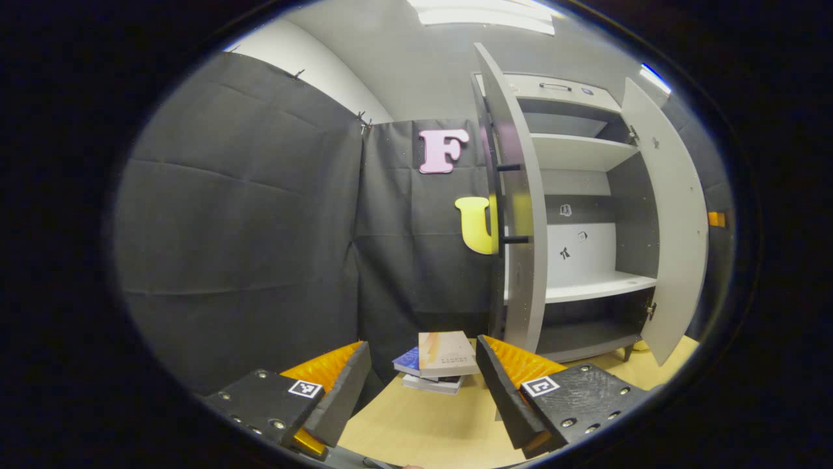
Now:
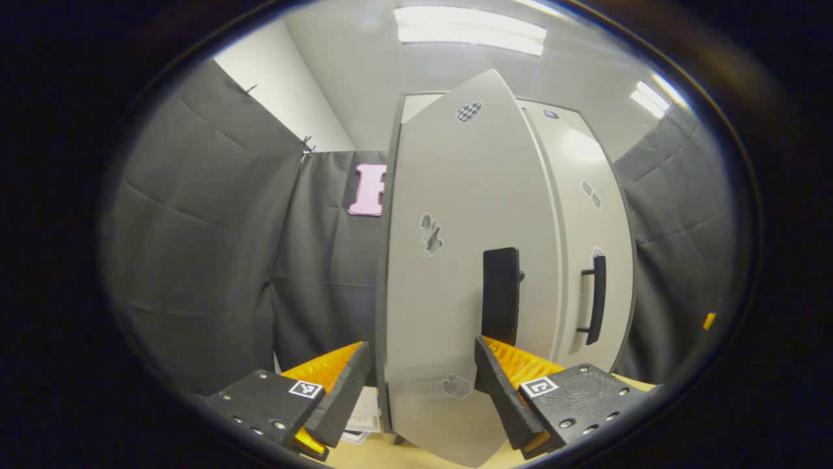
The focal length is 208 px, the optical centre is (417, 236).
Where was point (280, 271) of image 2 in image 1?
[361, 230]
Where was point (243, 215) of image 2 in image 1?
[323, 182]
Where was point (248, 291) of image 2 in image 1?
[334, 246]
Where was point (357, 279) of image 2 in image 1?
[432, 228]
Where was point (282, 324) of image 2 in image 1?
[364, 275]
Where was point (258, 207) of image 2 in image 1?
[335, 175]
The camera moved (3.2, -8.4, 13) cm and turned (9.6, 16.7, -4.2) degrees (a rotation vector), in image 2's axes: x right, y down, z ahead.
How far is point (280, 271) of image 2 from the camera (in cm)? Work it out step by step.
In image 1: (361, 230)
Lens distortion: too large to triangulate
Estimated depth ≈ 72.7 cm
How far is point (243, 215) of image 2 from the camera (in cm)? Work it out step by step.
In image 1: (323, 182)
Lens distortion: too large to triangulate
Estimated depth ≈ 55.5 cm
